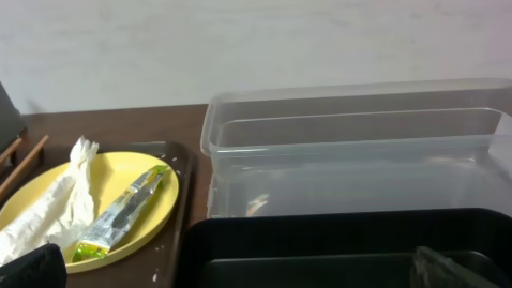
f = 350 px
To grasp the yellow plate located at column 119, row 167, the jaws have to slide left.
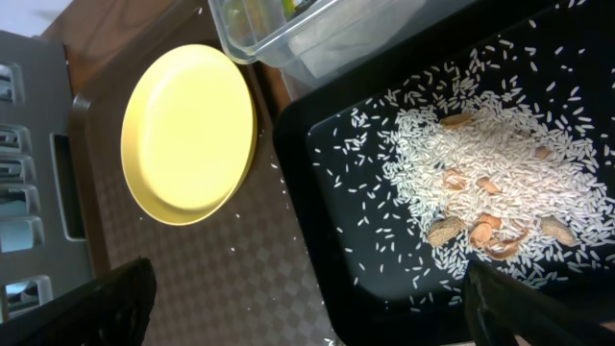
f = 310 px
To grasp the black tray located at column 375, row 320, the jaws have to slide right.
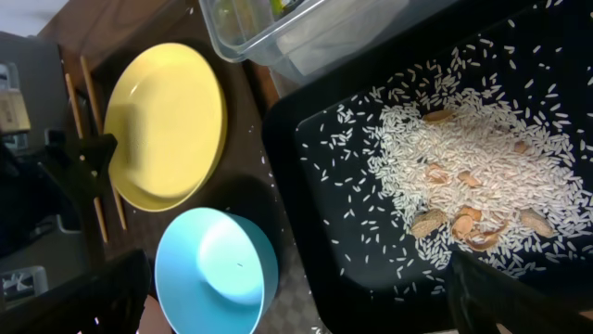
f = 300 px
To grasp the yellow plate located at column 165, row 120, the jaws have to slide left.
